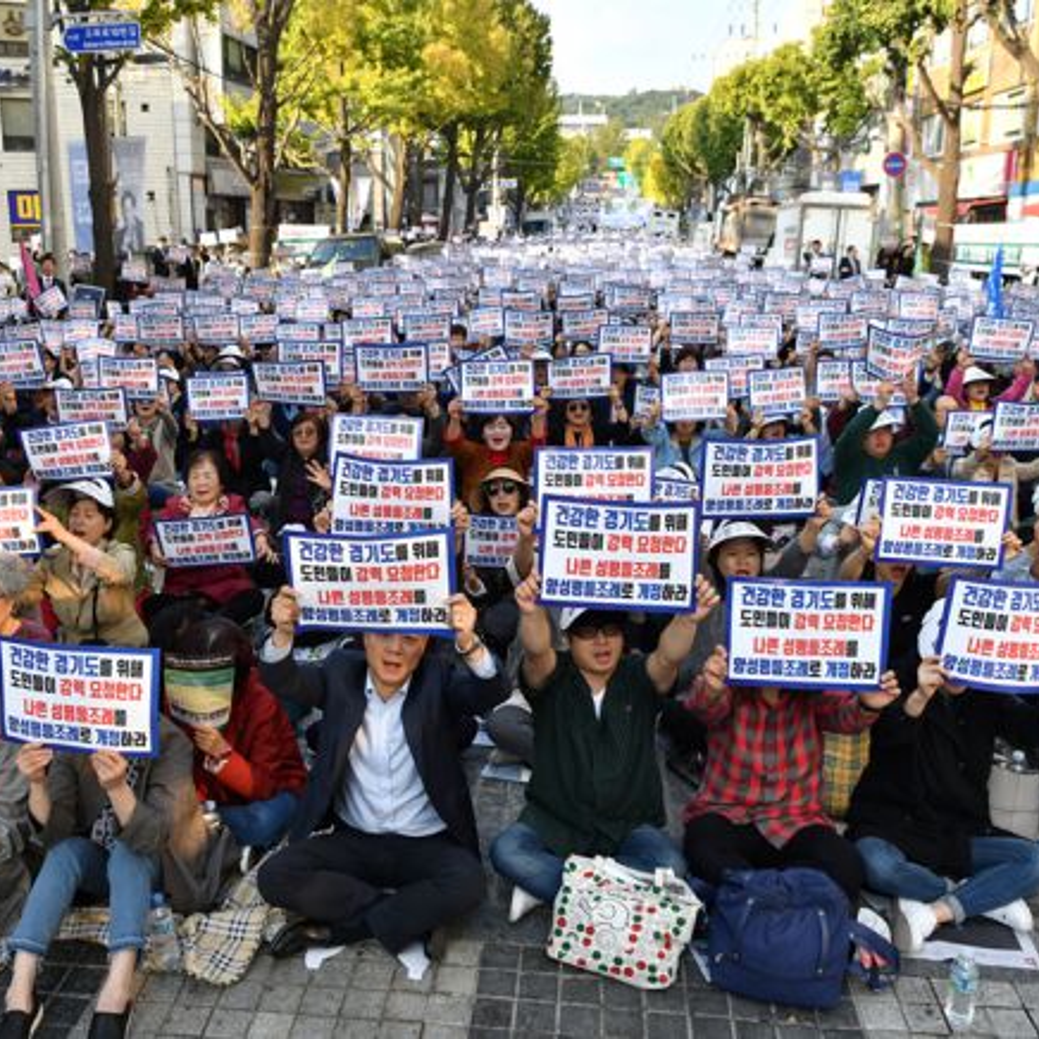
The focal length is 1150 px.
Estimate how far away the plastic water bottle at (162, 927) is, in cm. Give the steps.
Endpoints: (162, 894), (154, 970)
Real size ~ 32.6 cm
Apparent size = sqrt((162 - 154)**2 + (970 - 894)**2) = 76 px
Depth = focal length * real size / apparent size = 1150 * 32.6 / 76 = 493.3 cm
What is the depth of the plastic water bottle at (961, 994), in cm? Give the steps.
Endpoints: (965, 956), (956, 1032)
Real size ~ 29.7 cm
Apparent size = sqrt((965 - 956)**2 + (1032 - 956)**2) = 77 px
Depth = focal length * real size / apparent size = 1150 * 29.7 / 77 = 443.6 cm
